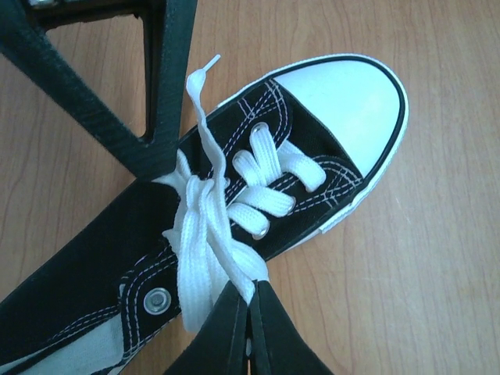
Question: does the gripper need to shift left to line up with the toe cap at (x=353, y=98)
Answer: No.

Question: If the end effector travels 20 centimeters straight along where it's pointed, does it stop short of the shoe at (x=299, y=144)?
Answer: No.

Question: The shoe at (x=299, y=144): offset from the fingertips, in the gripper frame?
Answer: Right by 2.4 centimeters, up by 2.9 centimeters, forward by 6.8 centimeters.

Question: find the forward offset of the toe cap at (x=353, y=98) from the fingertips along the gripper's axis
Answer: 8.2 centimeters.

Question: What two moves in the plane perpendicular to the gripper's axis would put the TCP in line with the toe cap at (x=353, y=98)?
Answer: Right by 5.1 centimeters, up by 4.9 centimeters.

